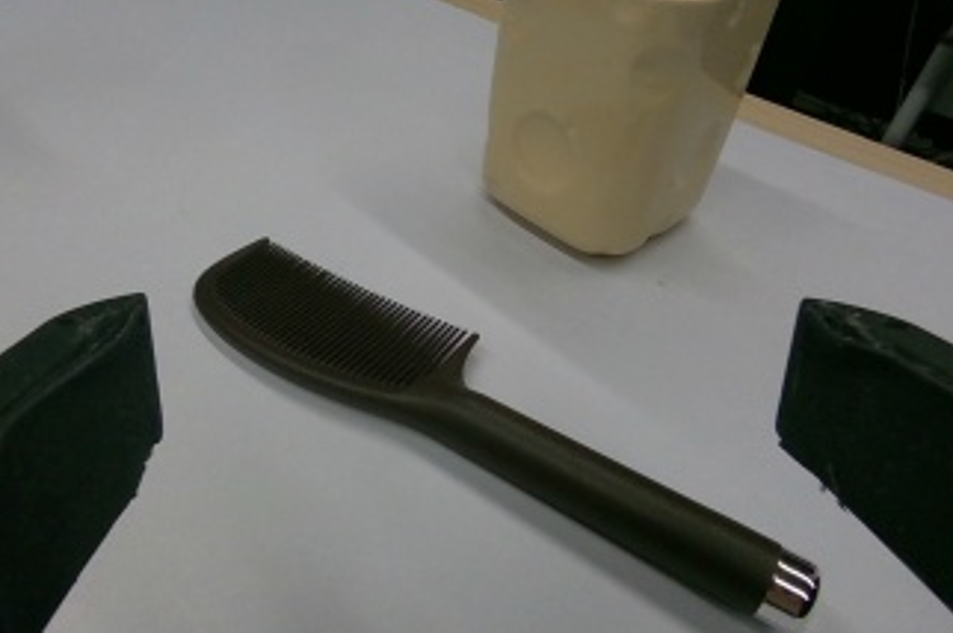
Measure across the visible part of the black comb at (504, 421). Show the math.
True size ~ 21.5 cm
Opposite edges: (212, 268), (818, 585)
Apparent size = sqrt((818 - 212)**2 + (585 - 268)**2) = 684 px
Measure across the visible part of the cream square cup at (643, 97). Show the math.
True size ~ 9.6 cm
Opposite edges: (496, 60), (731, 119)
Apparent size = sqrt((731 - 496)**2 + (119 - 60)**2) = 242 px
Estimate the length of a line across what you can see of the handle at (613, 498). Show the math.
True size ~ 1.8 cm
Opposite edges: (597, 531), (627, 471)
Apparent size = sqrt((627 - 597)**2 + (531 - 471)**2) = 67 px
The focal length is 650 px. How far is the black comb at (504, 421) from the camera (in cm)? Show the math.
Distance from the camera = focal length * true size / apparent size = 650 * 21.5 / 684 = 20.4 cm
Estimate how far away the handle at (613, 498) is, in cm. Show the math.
Distance from the camera = focal length * true size / apparent size = 650 * 1.8 / 67 = 17.5 cm
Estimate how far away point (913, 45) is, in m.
1.42
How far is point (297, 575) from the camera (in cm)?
16.6
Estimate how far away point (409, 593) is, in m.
0.16
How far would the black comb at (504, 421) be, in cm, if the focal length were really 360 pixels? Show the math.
Distance from the camera = focal length * true size / apparent size = 360 * 21.5 / 684 = 11.3 cm
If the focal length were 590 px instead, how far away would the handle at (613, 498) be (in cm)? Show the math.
Distance from the camera = focal length * true size / apparent size = 590 * 1.8 / 67 = 15.9 cm
